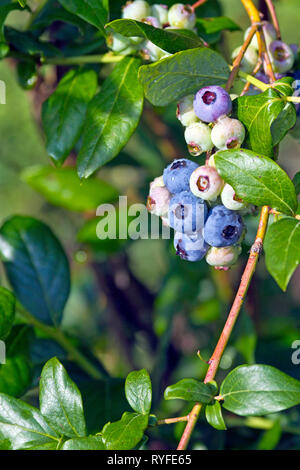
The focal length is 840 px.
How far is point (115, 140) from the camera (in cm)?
31.5
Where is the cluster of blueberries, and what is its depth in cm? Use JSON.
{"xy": [203, 186], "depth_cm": 28.1}
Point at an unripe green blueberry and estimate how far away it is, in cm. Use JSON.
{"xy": [228, 133], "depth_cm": 28.0}
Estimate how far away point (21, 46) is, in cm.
34.4
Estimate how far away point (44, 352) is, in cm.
39.2
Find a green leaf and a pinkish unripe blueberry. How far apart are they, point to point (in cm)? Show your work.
Green leaf: at (111, 117), depth: about 32.1 cm
Pinkish unripe blueberry: at (158, 198), depth: about 29.9 cm
Offset in the image plane: about 3.6 cm
Depth offset = 32.1 - 29.9 = 2.2 cm
Total distance = sqrt(offset in the image plane^2 + depth offset^2) = sqrt(3.6^2 + 2.2^2) = 4.2 cm
